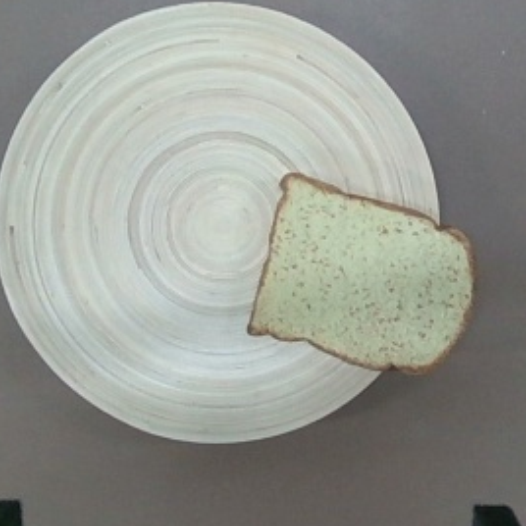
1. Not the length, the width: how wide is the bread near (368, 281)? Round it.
around 5 inches
